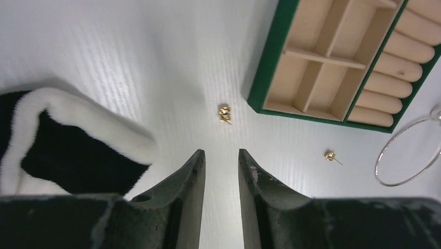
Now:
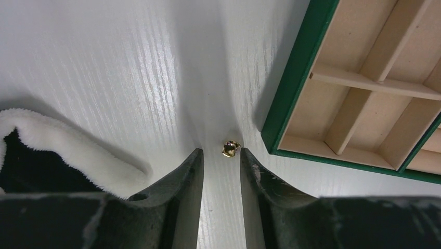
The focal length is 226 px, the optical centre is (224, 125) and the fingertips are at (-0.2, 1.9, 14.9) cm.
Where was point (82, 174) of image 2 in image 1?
[105, 144]
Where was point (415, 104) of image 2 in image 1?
[350, 72]
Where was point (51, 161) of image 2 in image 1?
[76, 134]
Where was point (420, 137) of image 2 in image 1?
[354, 95]
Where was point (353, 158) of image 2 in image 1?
[314, 114]
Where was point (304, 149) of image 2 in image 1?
[281, 109]
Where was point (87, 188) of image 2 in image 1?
[108, 157]
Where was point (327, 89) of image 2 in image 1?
[293, 64]
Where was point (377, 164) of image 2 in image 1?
[329, 118]
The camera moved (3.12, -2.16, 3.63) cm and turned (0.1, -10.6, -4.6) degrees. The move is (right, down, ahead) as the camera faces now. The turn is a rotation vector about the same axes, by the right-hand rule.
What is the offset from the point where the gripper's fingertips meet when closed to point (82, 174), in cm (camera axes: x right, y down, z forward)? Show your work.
In image 1: (105, 144)
Lens distortion: small
Without the rotation = (105, 144) rotated by (-0.1, 10.6, 4.6) degrees = (153, 136)
Disparity in x = 153 - 82 = 71 px
Pixels from centre = 153 - 224 = -71 px
Depth = (focal length * move right - pixels from centre * move ahead) / disparity = (226 * 3.12 - (-71) * 3.63) / 71 = (705.12 - (-257.73)) / 71 = 962.85 / 71 = 13.6 cm
Right of the camera = (x - centre x) * depth / focal length = (82 - 224) * 13.6 / 226 = -8.5 cm
Down from the camera = (y - centre y) * depth / focal length = (174 - 125) * 13.6 / 226 = 2.9 cm
From the fingertips = (right, down, depth) - fingertips = (-8.5, 2.9, 13.6) - (-0.2, 1.9, 14.9) = (-8.3, 1.0, -1.3) cm
Between the fingers? no
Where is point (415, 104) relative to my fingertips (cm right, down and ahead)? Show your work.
In image 1: (350, 72)
Lens distortion: small
Without the rotation = (350, 72) rotated by (-0.1, 10.6, 4.6) degrees = (416, 79)
Disparity in y = 79 - 104 = -25 px
Pixels from centre = 79 - 125 = -46 px
Depth = (focal length * move down - pixels from centre * move ahead) / disparity = (226 * (-2.16) - (-46) * 3.63) / (-25) = (-488.16 - (-166.98)) / (-25) = -321.18 / (-25) = 12.8 cm
Right of the camera: about 11.0 cm
Down from the camera: about -1.2 cm
From the fingertips = (right, down, depth) - fingertips = (11.0, -1.2, 12.8) - (-0.2, 1.9, 14.9) = (11.2, -3.1, -2.1) cm
Between the fingers? no
